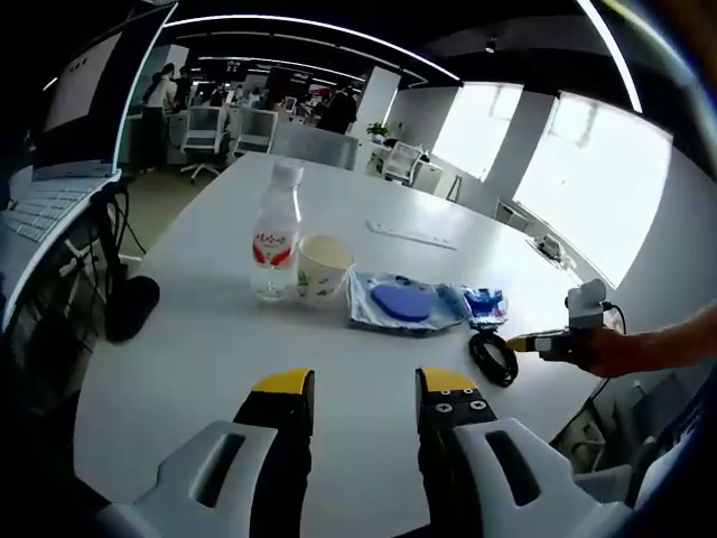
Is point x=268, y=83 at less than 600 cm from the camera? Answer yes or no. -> yes
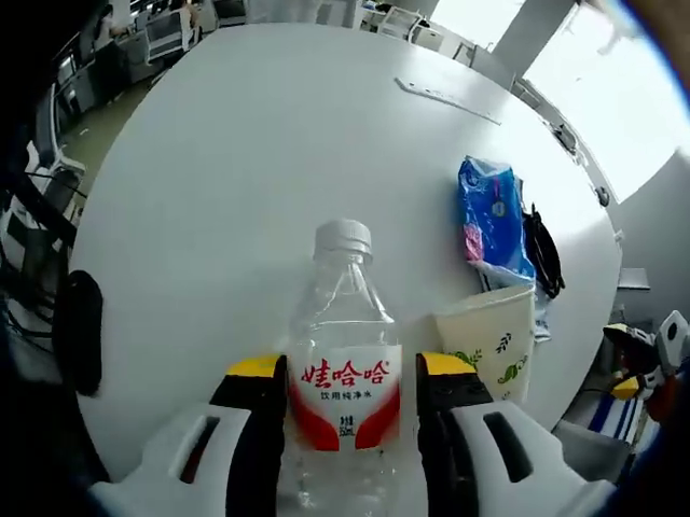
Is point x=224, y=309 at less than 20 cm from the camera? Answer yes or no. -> yes
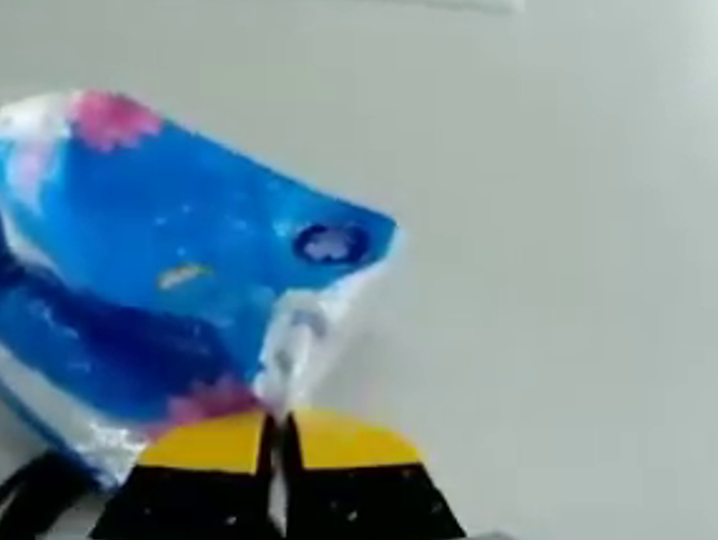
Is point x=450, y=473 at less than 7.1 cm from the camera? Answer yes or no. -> no
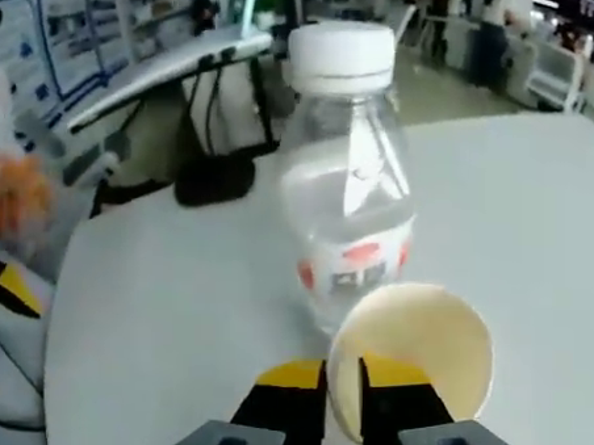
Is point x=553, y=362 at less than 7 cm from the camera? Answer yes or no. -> no
